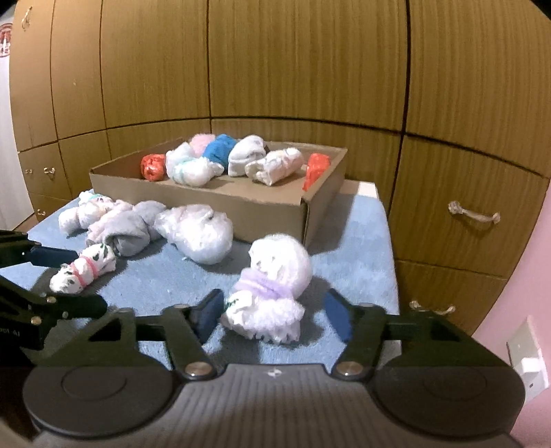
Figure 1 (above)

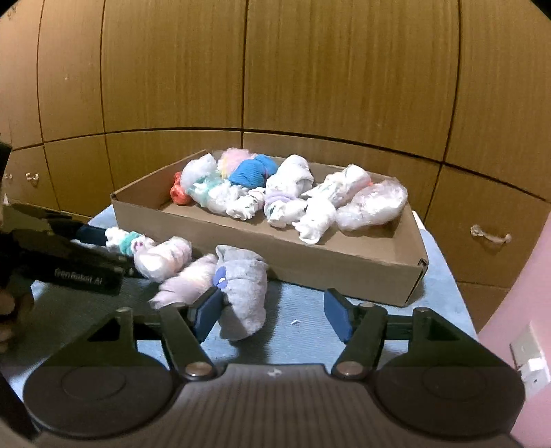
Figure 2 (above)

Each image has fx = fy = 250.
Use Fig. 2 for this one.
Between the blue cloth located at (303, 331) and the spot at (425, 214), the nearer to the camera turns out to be the blue cloth located at (303, 331).
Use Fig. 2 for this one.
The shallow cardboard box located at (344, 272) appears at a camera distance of 0.183 m.
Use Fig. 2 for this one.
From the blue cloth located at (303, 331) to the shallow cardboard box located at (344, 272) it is 0.052 m.
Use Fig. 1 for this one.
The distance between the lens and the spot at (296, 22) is 0.267 m.
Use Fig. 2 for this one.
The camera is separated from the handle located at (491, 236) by 0.334 m.
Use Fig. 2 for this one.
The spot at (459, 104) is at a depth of 0.257 m.
